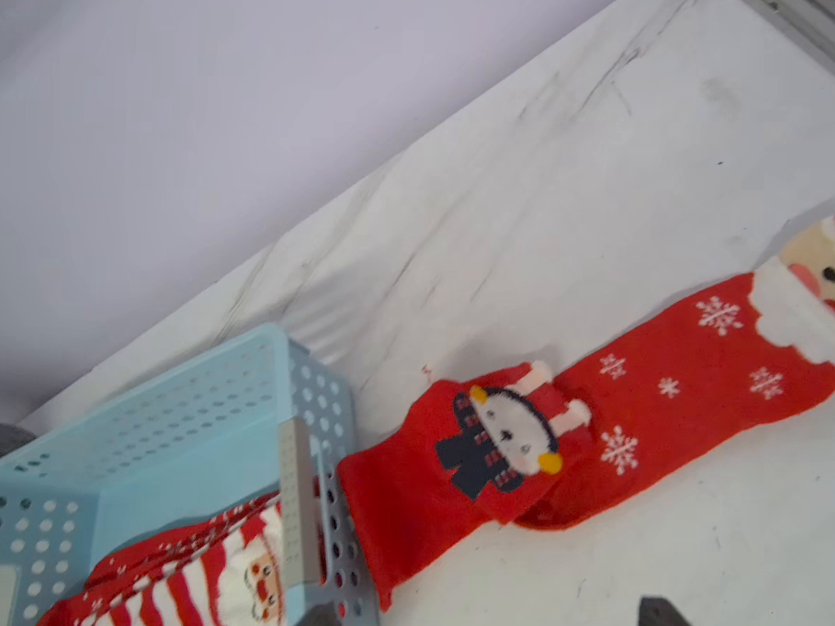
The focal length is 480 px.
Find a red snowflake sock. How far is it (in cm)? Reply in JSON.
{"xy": [744, 355], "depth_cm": 26.1}
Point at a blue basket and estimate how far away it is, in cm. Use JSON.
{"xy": [178, 449], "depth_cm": 39.5}
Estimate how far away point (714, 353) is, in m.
0.27
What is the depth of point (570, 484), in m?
0.28
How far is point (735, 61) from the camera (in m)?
0.34
